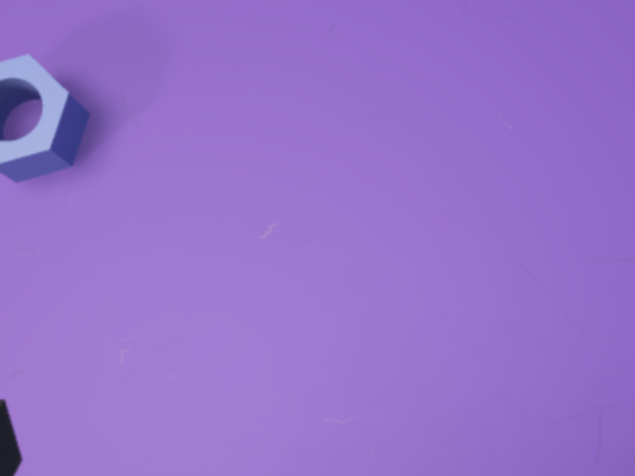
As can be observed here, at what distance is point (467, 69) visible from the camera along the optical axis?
11.29 inches

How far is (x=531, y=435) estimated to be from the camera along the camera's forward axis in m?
0.256

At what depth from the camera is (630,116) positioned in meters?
0.275

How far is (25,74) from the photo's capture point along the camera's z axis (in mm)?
288

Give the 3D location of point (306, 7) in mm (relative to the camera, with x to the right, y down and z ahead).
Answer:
(-3, -76, 300)

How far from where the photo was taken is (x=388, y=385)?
0.872 ft

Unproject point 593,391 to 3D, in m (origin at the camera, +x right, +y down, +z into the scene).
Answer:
(0.082, 0.046, 0.256)

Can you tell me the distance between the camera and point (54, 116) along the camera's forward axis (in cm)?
28.4

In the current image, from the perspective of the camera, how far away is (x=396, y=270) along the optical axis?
0.899 feet

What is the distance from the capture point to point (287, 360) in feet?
0.893

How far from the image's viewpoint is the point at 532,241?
0.886 ft
